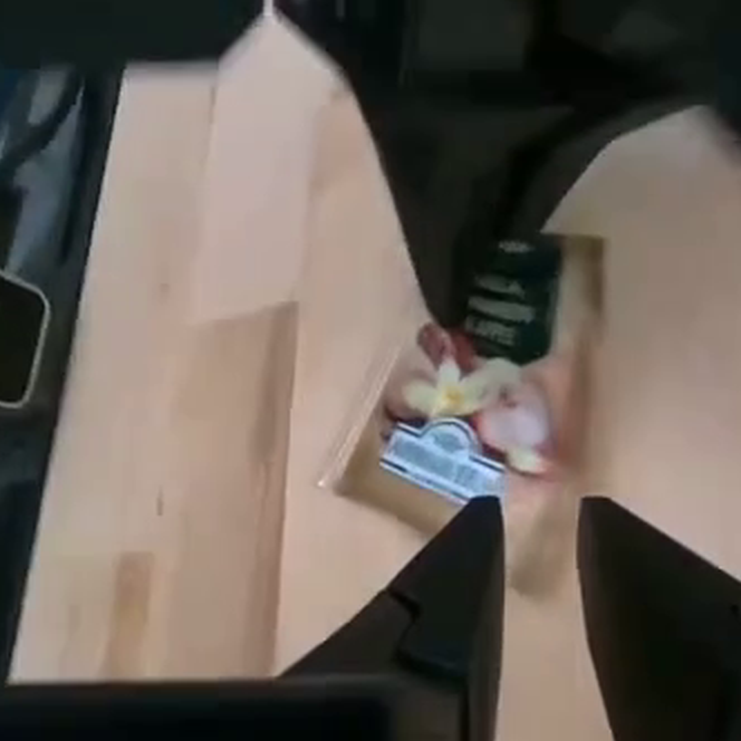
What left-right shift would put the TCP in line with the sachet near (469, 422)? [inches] 0.5 to the left
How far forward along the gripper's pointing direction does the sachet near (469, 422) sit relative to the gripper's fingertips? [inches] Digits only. 2.2
